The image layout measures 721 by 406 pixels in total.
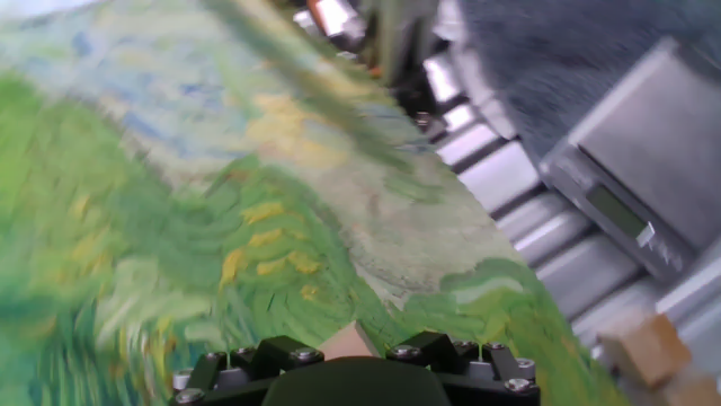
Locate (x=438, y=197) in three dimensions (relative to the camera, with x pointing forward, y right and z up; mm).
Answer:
(332, 50, 0)

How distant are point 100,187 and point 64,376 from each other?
113 mm

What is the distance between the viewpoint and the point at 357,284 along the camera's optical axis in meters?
0.32

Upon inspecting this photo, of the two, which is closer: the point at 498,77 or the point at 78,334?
the point at 78,334

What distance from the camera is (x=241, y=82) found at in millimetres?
335

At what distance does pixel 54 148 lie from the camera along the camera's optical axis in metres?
0.32

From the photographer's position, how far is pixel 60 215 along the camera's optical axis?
0.32m

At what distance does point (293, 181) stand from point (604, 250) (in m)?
0.21

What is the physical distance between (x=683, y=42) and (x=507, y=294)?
207 millimetres

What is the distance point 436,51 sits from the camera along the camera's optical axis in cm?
34.3

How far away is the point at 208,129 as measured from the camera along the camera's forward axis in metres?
0.33

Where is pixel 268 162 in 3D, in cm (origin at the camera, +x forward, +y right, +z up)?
(32.7, -6.1, 2.3)

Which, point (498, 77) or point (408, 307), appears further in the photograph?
point (498, 77)

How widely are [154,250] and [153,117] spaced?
0.09m

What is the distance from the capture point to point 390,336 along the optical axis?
0.31m

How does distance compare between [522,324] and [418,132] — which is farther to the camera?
[418,132]

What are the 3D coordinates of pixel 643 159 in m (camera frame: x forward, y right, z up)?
(0.329, 0.181, 0.025)

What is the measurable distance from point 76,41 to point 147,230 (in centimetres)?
13.3

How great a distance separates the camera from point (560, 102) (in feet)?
1.08

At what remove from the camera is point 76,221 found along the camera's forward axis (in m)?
0.32

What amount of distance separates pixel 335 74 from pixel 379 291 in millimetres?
146
